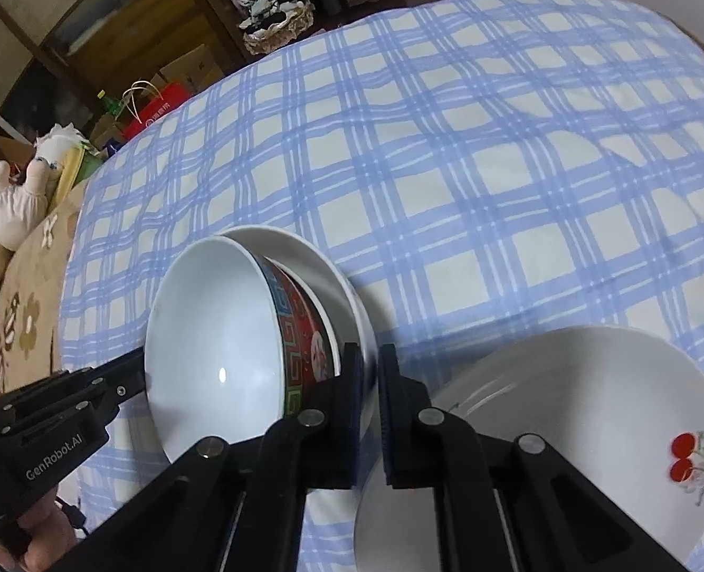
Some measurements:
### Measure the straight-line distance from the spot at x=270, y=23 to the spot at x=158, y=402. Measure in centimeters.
117

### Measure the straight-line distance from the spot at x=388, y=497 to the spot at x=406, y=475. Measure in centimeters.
7

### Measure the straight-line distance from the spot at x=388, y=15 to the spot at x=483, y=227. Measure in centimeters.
28

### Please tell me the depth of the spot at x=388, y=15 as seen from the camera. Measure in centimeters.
26

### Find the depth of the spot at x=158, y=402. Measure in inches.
6

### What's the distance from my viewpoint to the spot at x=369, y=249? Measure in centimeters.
18

